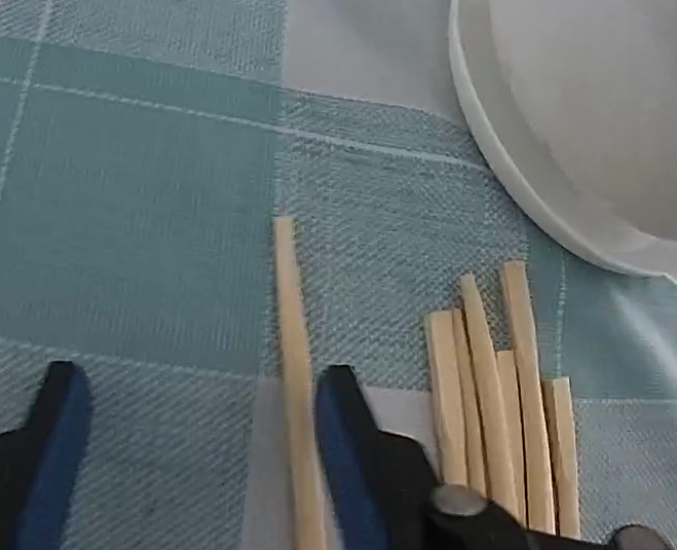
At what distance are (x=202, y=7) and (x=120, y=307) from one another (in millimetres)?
81

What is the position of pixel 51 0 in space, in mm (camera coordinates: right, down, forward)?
(-69, -69, 135)

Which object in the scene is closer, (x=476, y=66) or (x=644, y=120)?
(x=644, y=120)

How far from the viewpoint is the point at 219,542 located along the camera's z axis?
0.398ft

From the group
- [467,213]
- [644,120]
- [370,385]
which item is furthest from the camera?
[467,213]

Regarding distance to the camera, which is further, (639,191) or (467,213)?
(467,213)

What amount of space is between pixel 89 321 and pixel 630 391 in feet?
0.488

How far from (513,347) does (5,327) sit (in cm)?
11.9

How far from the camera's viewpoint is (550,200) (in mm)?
154

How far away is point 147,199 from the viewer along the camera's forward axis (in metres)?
0.133

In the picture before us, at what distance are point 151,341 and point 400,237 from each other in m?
0.065

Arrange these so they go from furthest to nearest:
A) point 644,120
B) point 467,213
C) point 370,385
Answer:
1. point 467,213
2. point 370,385
3. point 644,120

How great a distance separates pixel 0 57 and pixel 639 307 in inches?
7.50

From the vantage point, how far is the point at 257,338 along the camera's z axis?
0.135 meters

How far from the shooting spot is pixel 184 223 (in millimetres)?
135

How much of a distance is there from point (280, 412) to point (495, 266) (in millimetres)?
69

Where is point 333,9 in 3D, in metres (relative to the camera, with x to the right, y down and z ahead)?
(0.001, -0.073, 0.165)

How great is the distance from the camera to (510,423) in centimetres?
15.0

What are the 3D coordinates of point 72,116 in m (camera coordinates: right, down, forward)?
(-0.059, -0.036, 0.130)

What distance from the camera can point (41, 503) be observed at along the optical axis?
0.077 metres

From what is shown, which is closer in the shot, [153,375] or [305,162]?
[153,375]

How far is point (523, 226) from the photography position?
6.66 inches

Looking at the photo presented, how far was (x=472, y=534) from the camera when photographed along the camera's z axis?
7.7 cm
